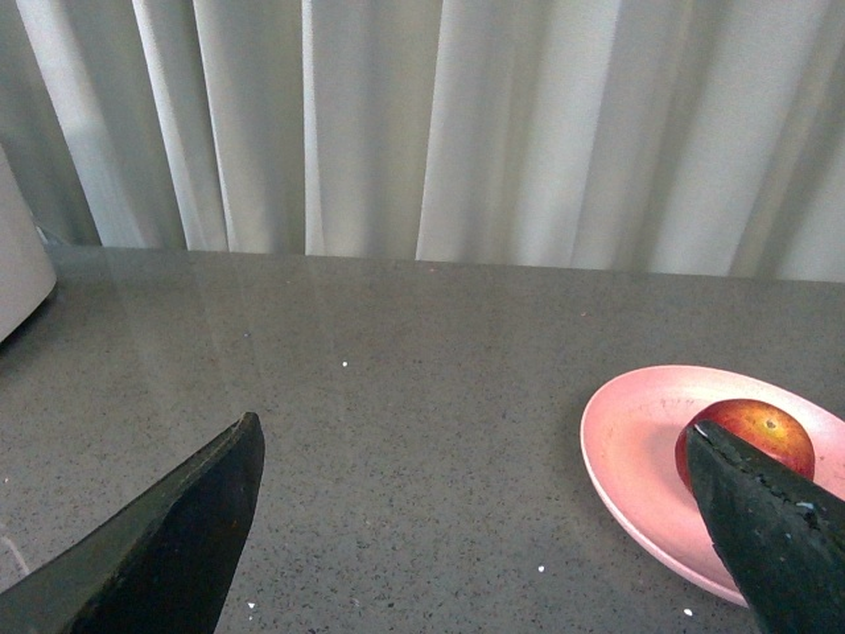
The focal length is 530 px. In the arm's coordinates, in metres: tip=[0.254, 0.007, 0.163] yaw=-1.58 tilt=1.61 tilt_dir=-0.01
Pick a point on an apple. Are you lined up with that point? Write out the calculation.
Apple: at (759, 425)
Going straight down, the gripper lands: below the image
Offset right in the image ≈ 0.216 m
Offset up in the image ≈ 0.191 m
Image right, in the arm's axes = (cos(yaw), sin(yaw)) = (cos(-1.58), sin(-1.58)) = (-0.009, -1.000)
Image up, in the arm's axes = (-sin(yaw), cos(yaw)) = (1.000, -0.009)
Move = offset right · image right + offset up · image up = 0.216 · (-0.009, -1.000) + 0.191 · (1.000, -0.009) = (0.189, -0.218) m
Goal = tip + move = (0.254, 0.007) + (0.189, -0.218) = (0.443, -0.211) m
Length of the move = √(0.189² + (-0.218)²) = 0.289 m
Lined up (within 0.02 m)? 0.289 ≥ 0.02, so no
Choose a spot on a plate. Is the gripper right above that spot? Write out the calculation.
Plate: at (634, 456)
Going straight down, the gripper lands: below the image
Offset right in the image ≈ 0.166 m
Offset up in the image ≈ 0.240 m
Image right, in the arm's axes = (cos(yaw), sin(yaw)) = (cos(-1.58), sin(-1.58)) = (-0.009, -1.000)
Image up, in the arm's axes = (-sin(yaw), cos(yaw)) = (1.000, -0.009)
Move = offset right · image right + offset up · image up = 0.166 · (-0.009, -1.000) + 0.240 · (1.000, -0.009) = (0.239, -0.168) m
Goal = tip + move = (0.254, 0.007) + (0.239, -0.168) = (0.493, -0.161) m
Length of the move = √(0.239² + (-0.168)²) = 0.292 m
Lined up (within 0.02 m)? 0.292 ≥ 0.02, so no
